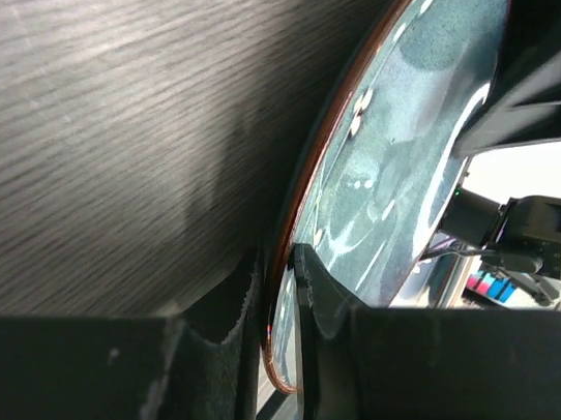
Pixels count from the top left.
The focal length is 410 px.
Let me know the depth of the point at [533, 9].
202 millimetres
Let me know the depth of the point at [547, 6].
196 millimetres
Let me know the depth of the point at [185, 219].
110 millimetres
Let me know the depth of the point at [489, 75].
222 millimetres
